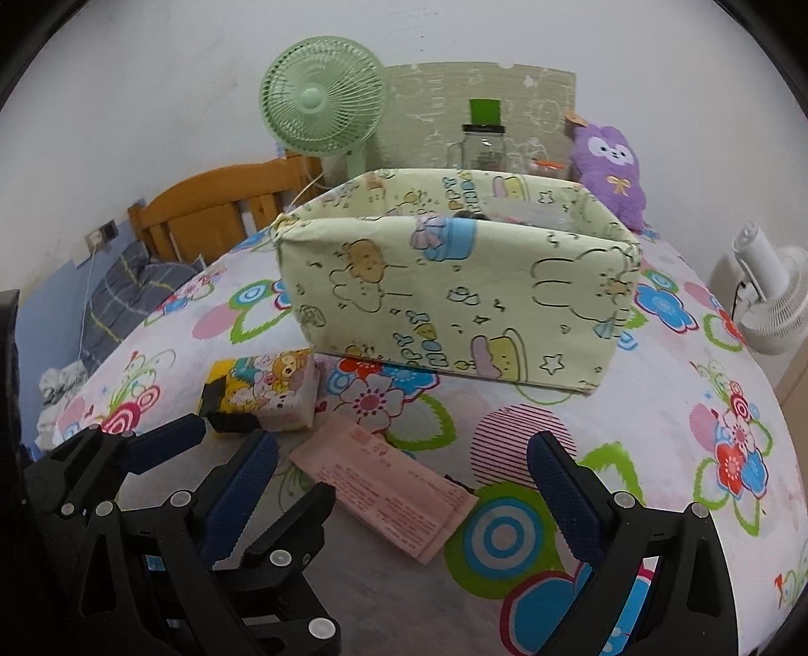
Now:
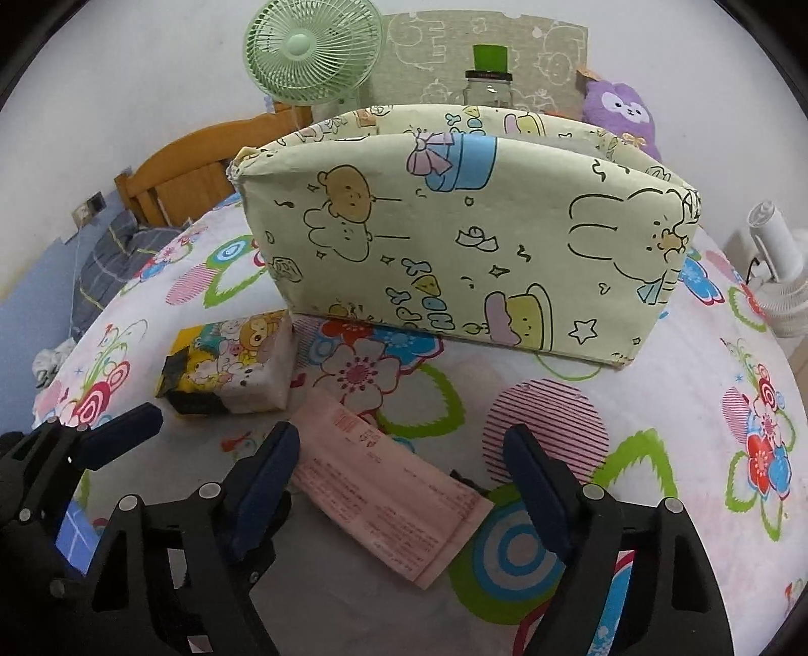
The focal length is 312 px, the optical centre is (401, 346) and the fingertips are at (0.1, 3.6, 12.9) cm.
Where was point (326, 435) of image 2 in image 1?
[346, 447]
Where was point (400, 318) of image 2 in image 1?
[404, 357]
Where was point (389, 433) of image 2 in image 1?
[395, 446]
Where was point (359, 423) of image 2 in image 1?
[372, 438]
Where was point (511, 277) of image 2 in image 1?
[490, 323]
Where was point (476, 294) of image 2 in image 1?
[464, 338]
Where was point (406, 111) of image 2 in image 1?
[408, 175]
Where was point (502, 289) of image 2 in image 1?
[484, 333]
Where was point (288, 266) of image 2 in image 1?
[314, 313]
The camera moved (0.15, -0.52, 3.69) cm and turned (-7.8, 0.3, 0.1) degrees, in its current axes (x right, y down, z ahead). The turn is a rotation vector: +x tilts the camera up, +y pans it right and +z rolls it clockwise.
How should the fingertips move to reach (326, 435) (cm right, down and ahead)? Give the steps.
Match in image 1: (346, 447)
Lens distortion: small
Corrected for the turn = (346, 447) rotated by (7.8, -0.3, -0.1) degrees = (346, 402)
Shift in y = 402 - 435 = -33 px
Pixels from centre = 402 - 346 = 56 px
Depth = (focal length × move down - pixels from centre × move ahead) / shift = (312 × (-0.52) - 56 × 3.69) / (-33) = (-162.24 - 206.64) / (-33) = -368.88 / (-33) = 11.2 cm
Right of the camera ≈ -2.8 cm
Down from the camera ≈ 3.4 cm
From the fingertips = (right, down, depth) - fingertips = (-2.8, 3.4, 11.2) - (0.1, 3.6, 12.9) = (-2.9, -0.2, -1.7) cm
If I closed now, would that point be between the fingertips? maybe
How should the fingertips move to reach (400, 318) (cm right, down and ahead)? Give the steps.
Match in image 1: (404, 357)
Lens distortion: small
Corrected for the turn = (404, 357) rotated by (7.8, -0.3, -0.1) degrees = (402, 314)
Shift in y = 314 - 318 = -4 px, too small to triangulate
Estimated depth ≈ 15.2 cm
Right of the camera = (x - centre x) × depth / focal length = (400 - 401) × 15.2 / 312 = 0.0 cm
Down from the camera = (y - centre y) × depth / focal length = (318 - 346) × 15.2 / 312 = -1.4 cm
From the fingertips = (right, down, depth) - fingertips = (0.0, -1.4, 15.2) - (0.1, 3.6, 12.9) = (-0.1, -5.0, 2.3) cm
If I closed now, would that point be between the fingertips? no
